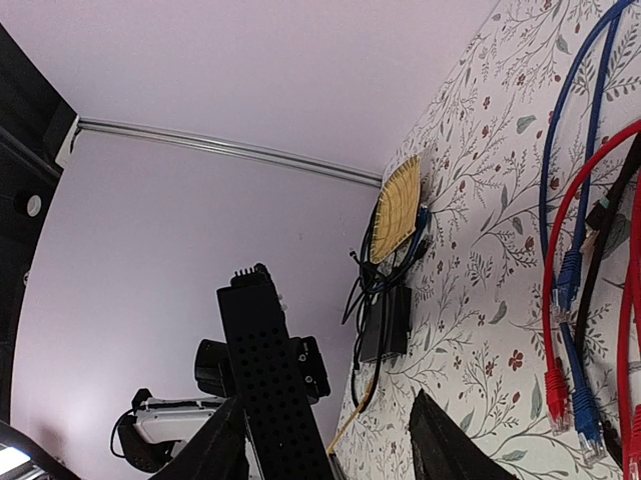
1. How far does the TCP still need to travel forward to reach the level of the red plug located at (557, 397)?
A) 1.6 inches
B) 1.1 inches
A)
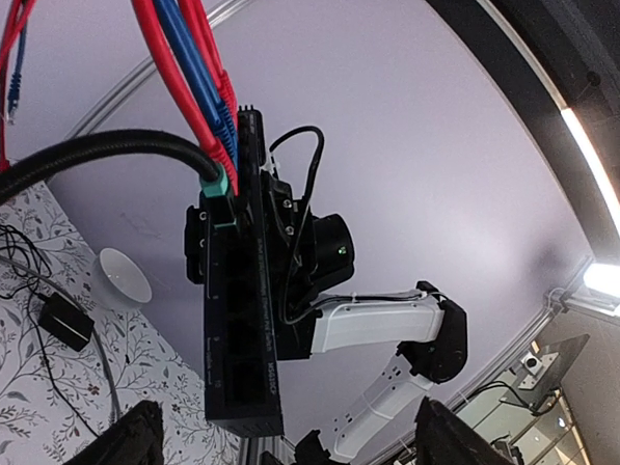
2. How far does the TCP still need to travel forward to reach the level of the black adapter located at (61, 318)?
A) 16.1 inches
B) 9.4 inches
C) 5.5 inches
B)
